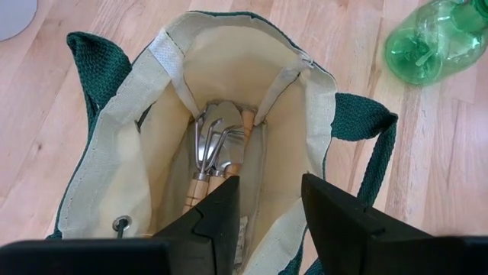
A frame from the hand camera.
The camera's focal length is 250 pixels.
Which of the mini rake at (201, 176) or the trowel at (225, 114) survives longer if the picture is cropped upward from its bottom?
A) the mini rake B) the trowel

B

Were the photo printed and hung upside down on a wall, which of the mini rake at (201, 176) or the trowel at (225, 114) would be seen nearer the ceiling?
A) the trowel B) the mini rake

B

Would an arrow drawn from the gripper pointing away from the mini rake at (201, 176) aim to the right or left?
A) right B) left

A

